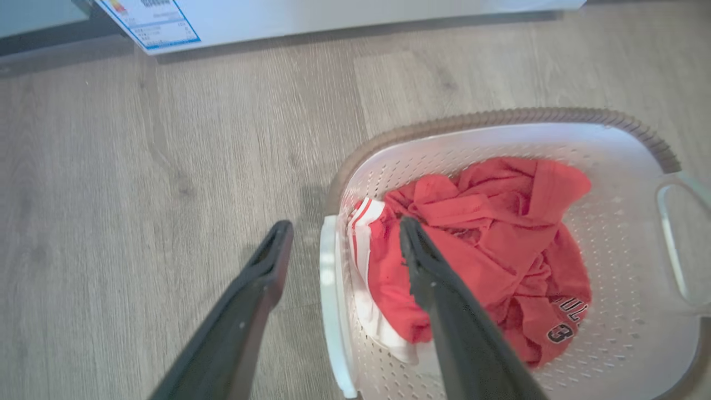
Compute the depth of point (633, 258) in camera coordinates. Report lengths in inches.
9.5 in

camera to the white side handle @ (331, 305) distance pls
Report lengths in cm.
16.0 cm

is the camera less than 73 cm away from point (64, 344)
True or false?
true

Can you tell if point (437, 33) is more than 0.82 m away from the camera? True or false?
false

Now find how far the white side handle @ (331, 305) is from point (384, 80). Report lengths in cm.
31.1 cm

